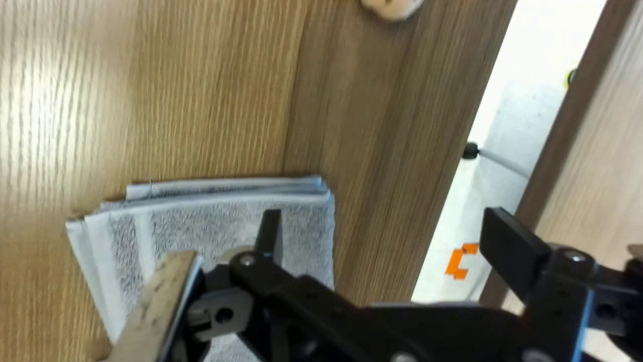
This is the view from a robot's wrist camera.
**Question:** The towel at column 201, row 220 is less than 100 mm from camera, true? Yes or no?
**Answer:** no

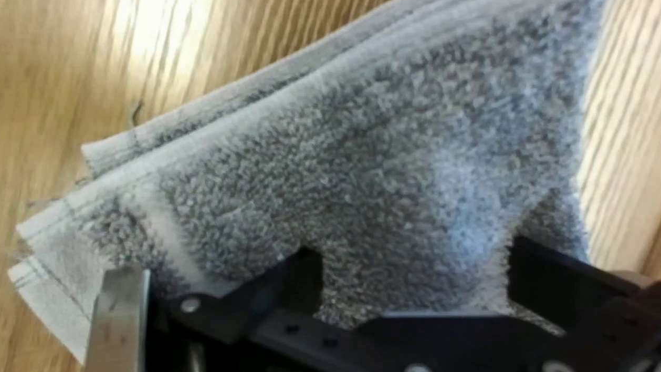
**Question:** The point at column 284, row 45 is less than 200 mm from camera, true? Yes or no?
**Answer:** yes

